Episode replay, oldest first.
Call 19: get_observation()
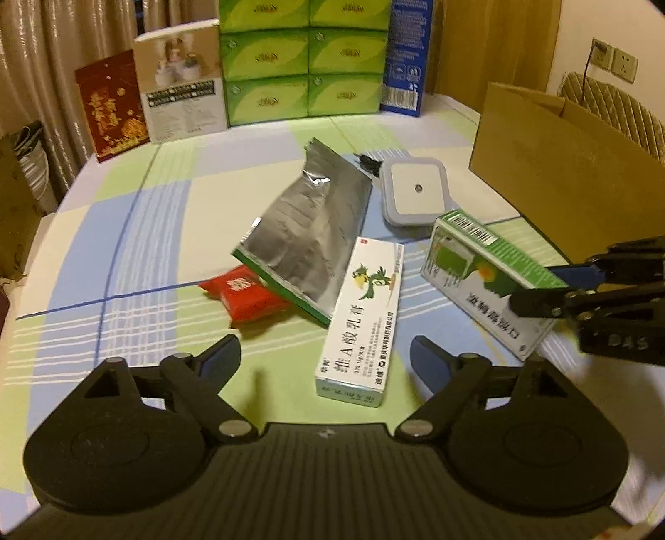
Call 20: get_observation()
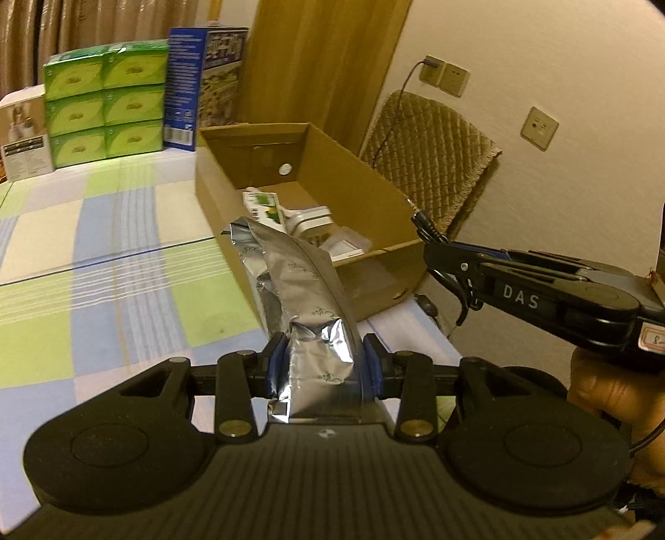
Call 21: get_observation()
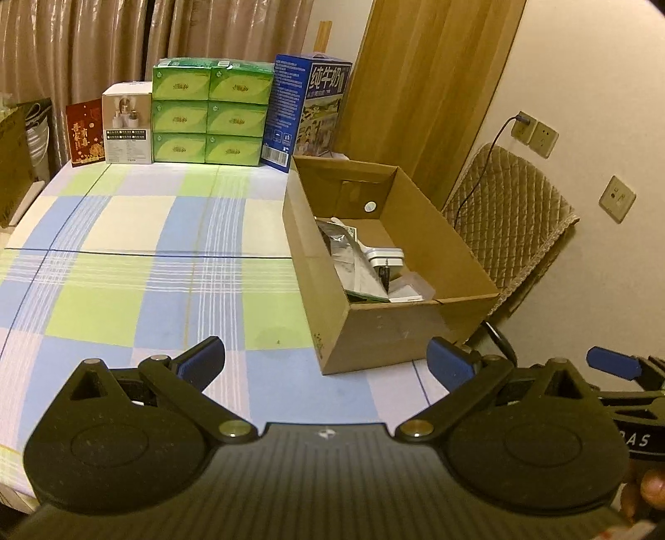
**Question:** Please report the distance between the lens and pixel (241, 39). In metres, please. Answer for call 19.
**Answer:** 0.351

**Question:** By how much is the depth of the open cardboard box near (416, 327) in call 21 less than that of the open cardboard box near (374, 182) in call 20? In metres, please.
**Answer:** 0.106

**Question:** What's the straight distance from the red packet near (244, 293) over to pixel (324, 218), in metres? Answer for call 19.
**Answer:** 0.079

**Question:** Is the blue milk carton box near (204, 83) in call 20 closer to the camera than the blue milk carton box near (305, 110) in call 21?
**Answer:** yes

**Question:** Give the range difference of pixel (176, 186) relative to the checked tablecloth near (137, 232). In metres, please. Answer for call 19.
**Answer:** 0.058

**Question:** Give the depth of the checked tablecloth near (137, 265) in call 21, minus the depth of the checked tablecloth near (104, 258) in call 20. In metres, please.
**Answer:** 0.058

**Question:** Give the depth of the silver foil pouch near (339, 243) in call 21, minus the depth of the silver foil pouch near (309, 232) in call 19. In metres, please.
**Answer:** 0.185

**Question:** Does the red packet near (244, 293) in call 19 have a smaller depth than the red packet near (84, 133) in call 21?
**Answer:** yes

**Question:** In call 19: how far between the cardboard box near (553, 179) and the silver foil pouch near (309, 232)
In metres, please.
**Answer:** 0.262

